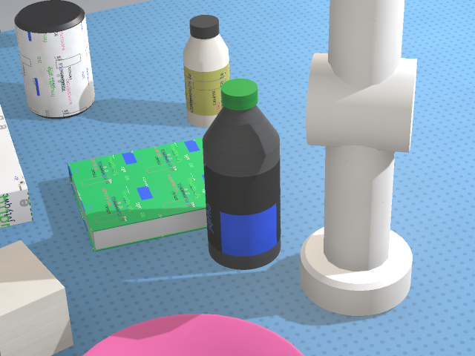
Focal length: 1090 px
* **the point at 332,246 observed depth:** 89.3 cm
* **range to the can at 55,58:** 113.4 cm
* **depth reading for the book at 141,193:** 101.5 cm
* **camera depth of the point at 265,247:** 94.8 cm
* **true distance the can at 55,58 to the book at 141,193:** 20.8 cm
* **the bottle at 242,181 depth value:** 90.2 cm
